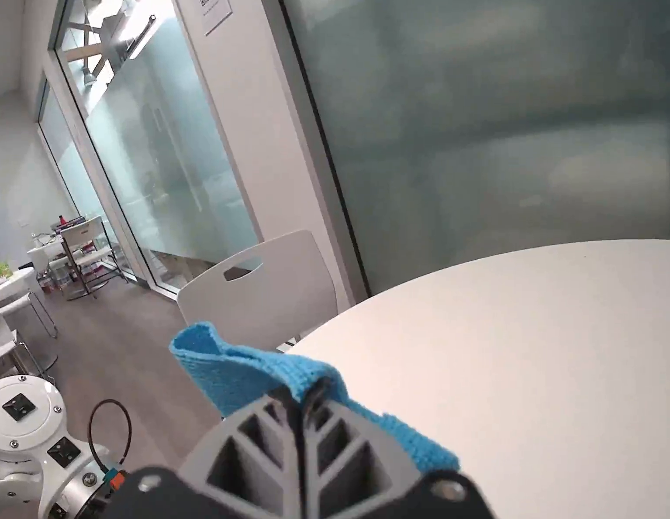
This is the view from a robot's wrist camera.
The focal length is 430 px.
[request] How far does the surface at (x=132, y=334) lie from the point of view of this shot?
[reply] 317.1 cm.
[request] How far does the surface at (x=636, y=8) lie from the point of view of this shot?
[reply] 63.5 cm.
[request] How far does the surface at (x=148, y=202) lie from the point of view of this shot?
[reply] 331.8 cm.
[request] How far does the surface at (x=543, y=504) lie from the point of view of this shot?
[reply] 34.1 cm.
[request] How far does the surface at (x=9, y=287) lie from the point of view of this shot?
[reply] 270.2 cm.
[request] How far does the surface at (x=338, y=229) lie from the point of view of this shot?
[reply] 142.9 cm.
